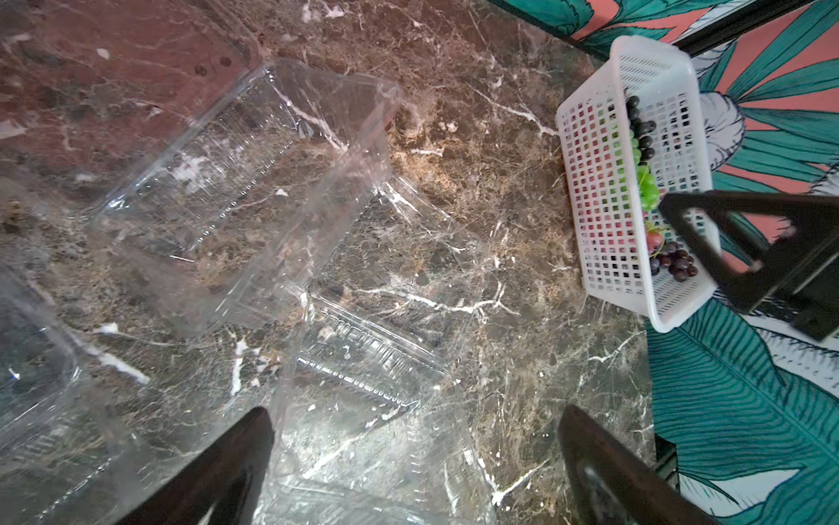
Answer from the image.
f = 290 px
In terms of distance to the camera, between the white basket at [648, 70] and the container at [220, 232] the larger belongs to the white basket.
The longest measurement of the container at [220, 232] is around 28 cm.
Taking depth into account, the white basket at [648, 70] and the container at [220, 232] are 60 cm apart.
